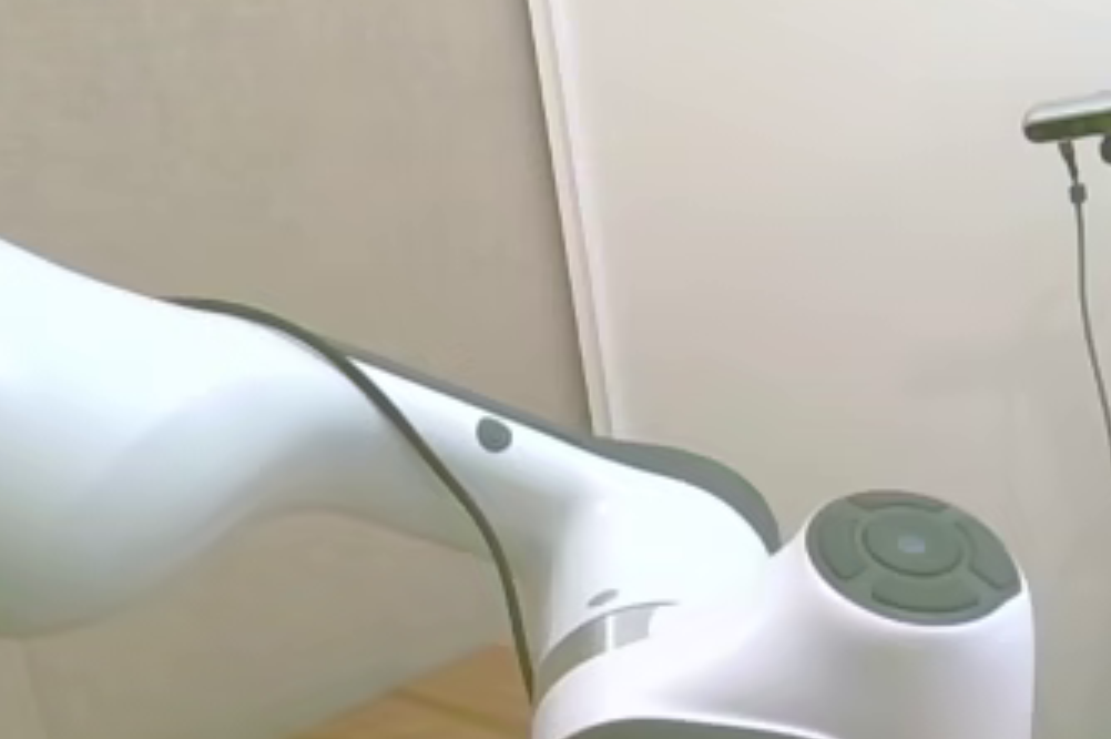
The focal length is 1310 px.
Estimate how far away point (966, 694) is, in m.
0.414
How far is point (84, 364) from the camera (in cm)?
35.4
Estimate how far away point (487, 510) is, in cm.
50.0
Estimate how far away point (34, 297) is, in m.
0.356
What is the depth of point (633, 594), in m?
0.461
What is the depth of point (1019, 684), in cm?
42.7
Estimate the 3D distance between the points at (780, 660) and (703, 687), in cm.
2.6
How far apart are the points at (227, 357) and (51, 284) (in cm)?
5.4
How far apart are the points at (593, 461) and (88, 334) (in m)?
0.200
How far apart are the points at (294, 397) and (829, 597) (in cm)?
18.4
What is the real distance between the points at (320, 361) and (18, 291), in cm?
10.9
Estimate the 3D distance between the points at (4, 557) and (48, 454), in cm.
3.0
